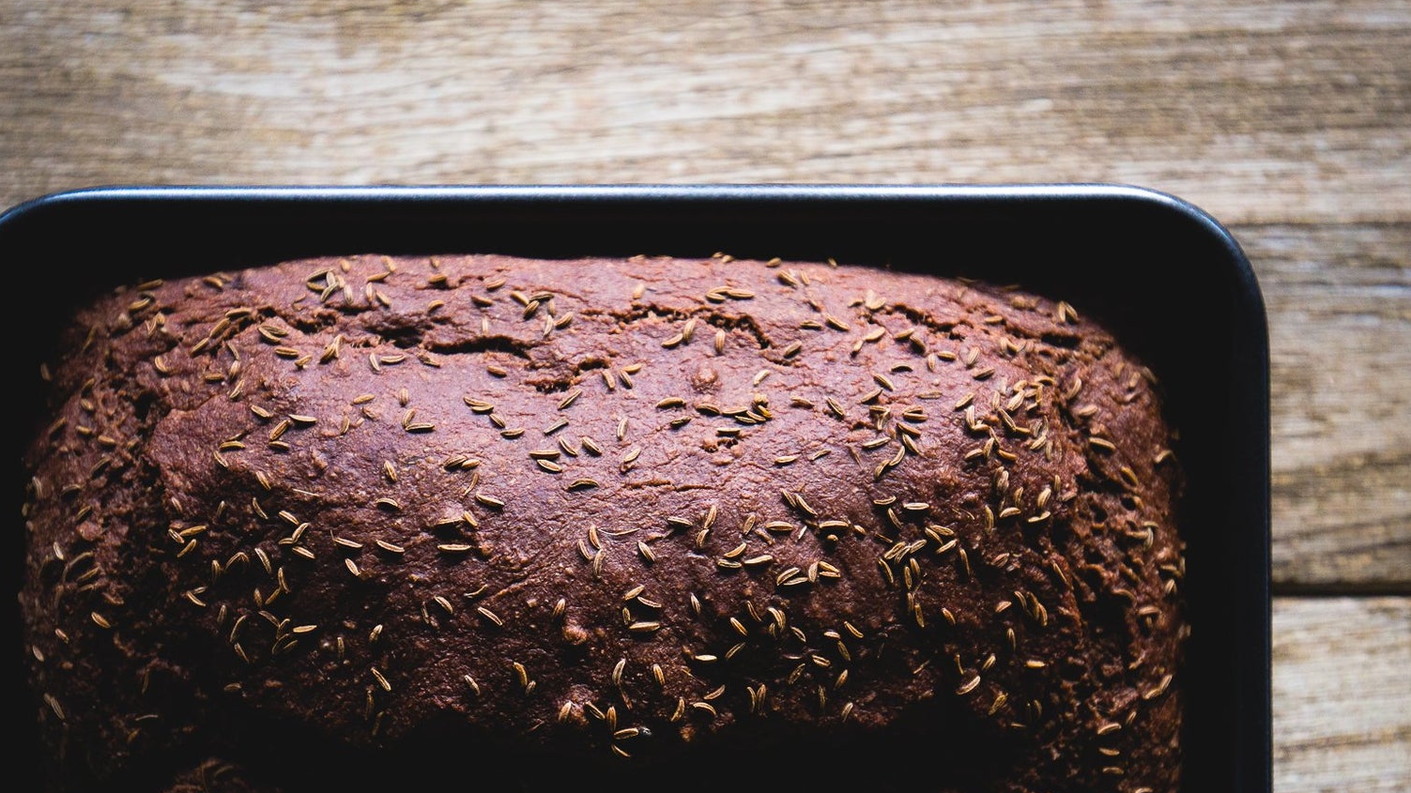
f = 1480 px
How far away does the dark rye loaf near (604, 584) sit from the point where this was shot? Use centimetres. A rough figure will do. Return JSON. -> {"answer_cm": 25}
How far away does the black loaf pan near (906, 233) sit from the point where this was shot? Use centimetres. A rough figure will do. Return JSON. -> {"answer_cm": 28}
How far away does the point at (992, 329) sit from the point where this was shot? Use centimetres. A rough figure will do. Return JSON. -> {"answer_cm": 27}
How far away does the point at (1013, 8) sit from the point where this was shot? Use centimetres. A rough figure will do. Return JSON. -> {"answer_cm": 33}
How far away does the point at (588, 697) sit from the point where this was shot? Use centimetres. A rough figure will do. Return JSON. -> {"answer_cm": 25}
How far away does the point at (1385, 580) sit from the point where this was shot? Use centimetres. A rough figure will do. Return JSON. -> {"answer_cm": 33}
